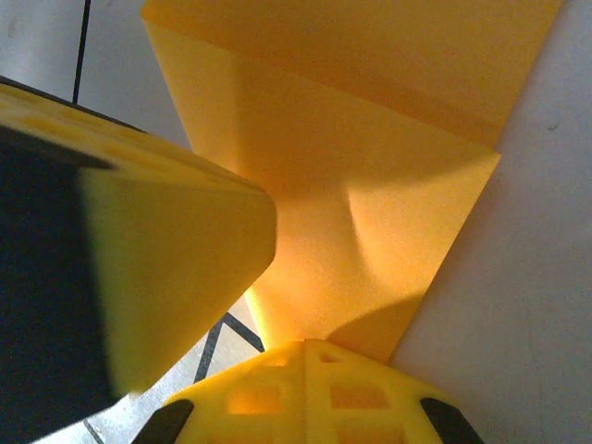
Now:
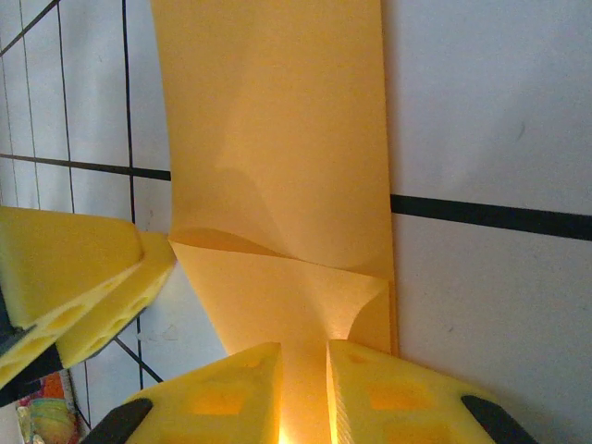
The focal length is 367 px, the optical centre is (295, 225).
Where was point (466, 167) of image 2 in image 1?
out of view
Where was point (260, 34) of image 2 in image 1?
out of view
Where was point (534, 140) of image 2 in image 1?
out of view
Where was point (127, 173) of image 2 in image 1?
out of view
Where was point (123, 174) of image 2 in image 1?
out of view
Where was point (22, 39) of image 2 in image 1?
out of view
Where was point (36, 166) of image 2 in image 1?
out of view
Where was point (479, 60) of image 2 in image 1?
out of view
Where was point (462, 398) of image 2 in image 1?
on the gripper
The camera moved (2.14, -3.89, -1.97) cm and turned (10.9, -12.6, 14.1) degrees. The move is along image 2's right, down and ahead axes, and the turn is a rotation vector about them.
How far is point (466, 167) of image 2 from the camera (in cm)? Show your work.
In image 1: out of view, so can't triangulate
Estimated depth ≈ 6.9 cm
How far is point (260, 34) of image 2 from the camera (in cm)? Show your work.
In image 1: out of view, so can't triangulate
Estimated depth ≈ 10.3 cm
